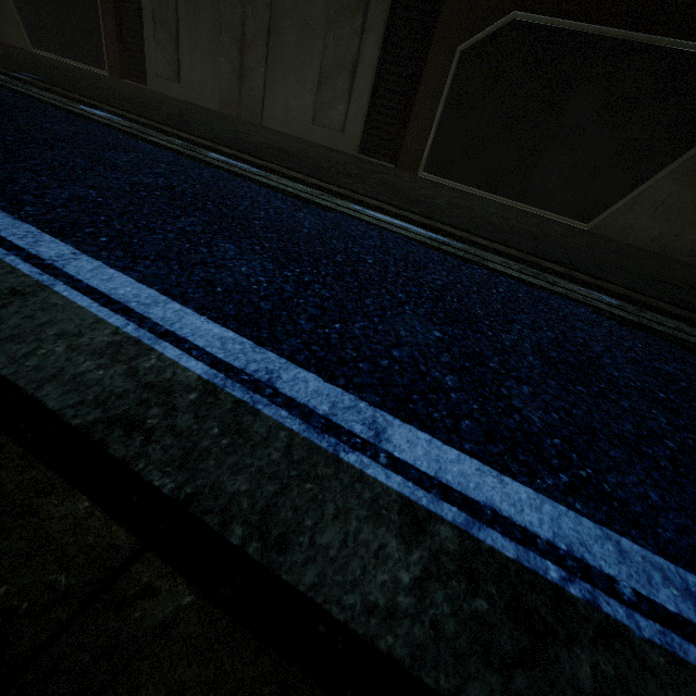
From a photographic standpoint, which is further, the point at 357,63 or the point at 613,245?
the point at 357,63

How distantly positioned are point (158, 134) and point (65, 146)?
215 centimetres

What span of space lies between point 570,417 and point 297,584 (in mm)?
1489

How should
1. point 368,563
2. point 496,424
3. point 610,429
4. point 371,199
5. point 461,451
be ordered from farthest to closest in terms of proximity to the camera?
point 371,199
point 610,429
point 496,424
point 461,451
point 368,563

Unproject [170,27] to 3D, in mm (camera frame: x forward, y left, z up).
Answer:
(10094, 5157, 9289)

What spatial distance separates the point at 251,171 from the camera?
4699 mm

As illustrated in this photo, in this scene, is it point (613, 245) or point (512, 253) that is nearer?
point (512, 253)

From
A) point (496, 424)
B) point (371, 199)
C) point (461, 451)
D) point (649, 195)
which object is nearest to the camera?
point (461, 451)

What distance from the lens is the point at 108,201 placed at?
258cm

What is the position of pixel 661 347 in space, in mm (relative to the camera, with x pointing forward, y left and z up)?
(2811, -2534, 4)

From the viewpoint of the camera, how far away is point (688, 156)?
21.8ft

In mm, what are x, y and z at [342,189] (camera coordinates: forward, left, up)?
(5016, 86, 2281)

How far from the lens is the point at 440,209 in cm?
546

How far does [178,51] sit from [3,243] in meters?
12.3

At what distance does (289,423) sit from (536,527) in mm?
888

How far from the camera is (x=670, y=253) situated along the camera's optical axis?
24.1ft

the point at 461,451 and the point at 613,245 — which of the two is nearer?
the point at 461,451

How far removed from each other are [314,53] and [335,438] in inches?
425

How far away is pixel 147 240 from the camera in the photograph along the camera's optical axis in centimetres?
220

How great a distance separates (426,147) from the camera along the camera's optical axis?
8500 millimetres

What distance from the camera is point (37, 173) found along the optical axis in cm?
272

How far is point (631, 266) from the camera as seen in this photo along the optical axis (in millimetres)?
5238

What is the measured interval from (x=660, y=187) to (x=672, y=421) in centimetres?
772
